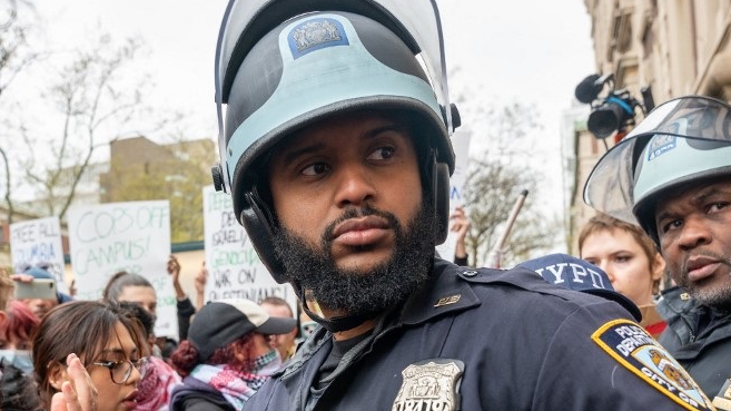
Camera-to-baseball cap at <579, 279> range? 1.95 metres
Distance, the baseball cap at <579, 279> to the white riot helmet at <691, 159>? 0.25 metres
